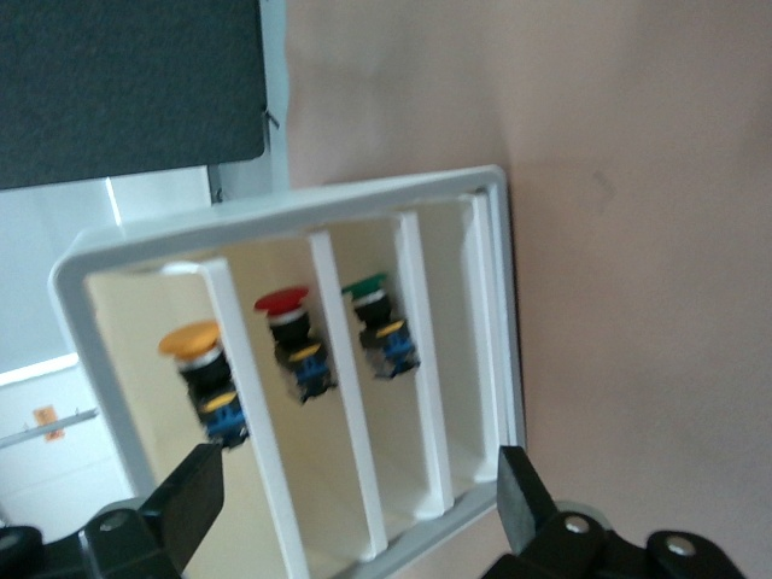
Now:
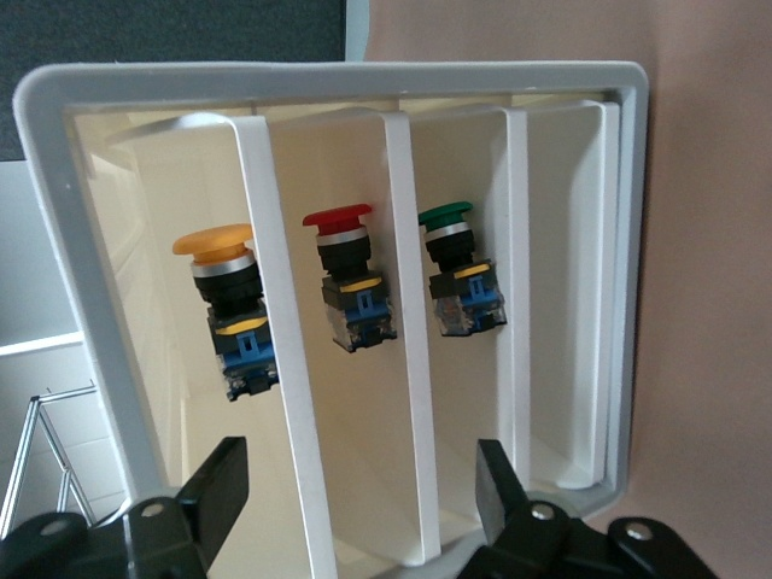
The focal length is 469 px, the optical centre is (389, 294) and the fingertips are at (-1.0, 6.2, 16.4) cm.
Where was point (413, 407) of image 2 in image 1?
[353, 436]
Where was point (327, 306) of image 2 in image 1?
[280, 369]
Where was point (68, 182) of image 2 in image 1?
[89, 325]
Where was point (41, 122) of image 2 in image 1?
[68, 290]
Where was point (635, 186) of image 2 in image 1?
[504, 252]
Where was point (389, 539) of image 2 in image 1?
[346, 542]
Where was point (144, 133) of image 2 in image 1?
[137, 275]
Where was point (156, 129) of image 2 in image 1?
[146, 272]
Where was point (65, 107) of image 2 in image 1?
[84, 277]
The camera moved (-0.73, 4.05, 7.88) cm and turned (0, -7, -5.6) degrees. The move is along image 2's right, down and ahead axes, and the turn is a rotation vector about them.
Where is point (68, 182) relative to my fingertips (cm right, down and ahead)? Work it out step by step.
Match in image 1: (89, 325)
Lens distortion: small
Corrected for the turn = (89, 325) rotated by (0, 7, 5.6) degrees = (163, 298)
Disparity in y = 298 - 182 = 116 px
Pixels from centre = 298 - 294 = 4 px
Depth = (focal length · move down - pixels from centre · move ahead) / disparity = (469 · 4.05 - 4 · 7.88) / 116 = (1899.45 - 31.52) / 116 = 1867.93 / 116 = 16.1 cm
Right of the camera ≈ -11.2 cm
Down from the camera ≈ -3.9 cm
From the fingertips = (right, down, depth) - fingertips = (-11.2, -3.9, 16.1) - (-1.0, 6.2, 16.4) = (-10.2, -10.1, -0.3) cm
If I closed now, would that point be between the fingertips? no
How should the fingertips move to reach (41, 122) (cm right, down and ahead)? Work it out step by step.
Match in image 1: (68, 290)
Lens distortion: small
Corrected for the turn = (68, 290) rotated by (0, 7, 5.6) degrees = (148, 264)
Disparity in y = 264 - 122 = 142 px
Pixels from centre = 264 - 294 = -30 px
Depth = (focal length · move down - pixels from centre · move ahead) / disparity = (469 · 4.05 - (-30) · 7.88) / 142 = (1899.45 - (-236.4)) / 142 = 2135.85 / 142 = 15.0 cm
Right of the camera = (x - centre x) · depth / focal length = (41 - 389) · 15.0 / 469 = -11.1 cm
Down from the camera = (y - centre y) · depth / focal length = (122 - 294) · 15.0 / 469 = -5.5 cm
From the fingertips = (right, down, depth) - fingertips = (-11.1, -5.5, 15.0) - (-1.0, 6.2, 16.4) = (-10.1, -11.7, -1.4) cm
If I closed now, would that point be between the fingertips? no
